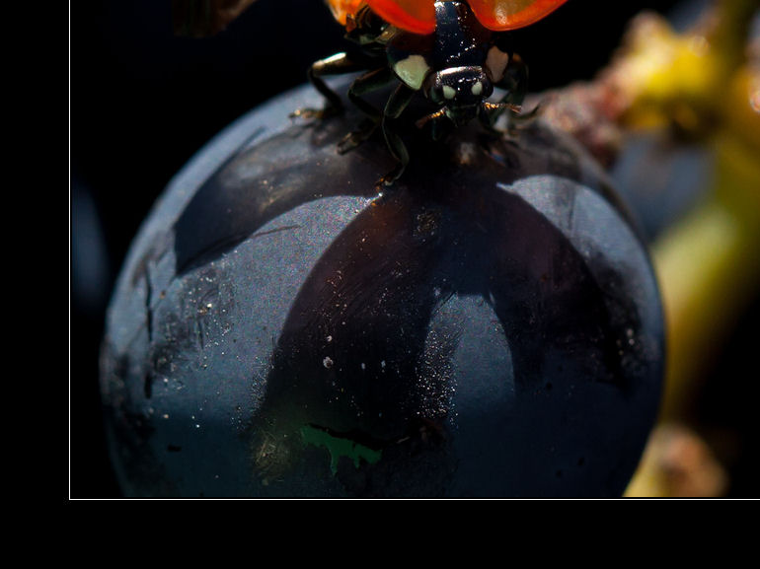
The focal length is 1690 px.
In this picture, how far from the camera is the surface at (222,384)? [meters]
0.039 meters.
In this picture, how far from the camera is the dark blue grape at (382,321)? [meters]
0.039 meters.
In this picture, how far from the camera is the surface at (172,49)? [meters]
0.055 meters.
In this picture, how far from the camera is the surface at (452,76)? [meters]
0.039 meters.
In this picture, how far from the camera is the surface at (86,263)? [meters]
0.056 meters.
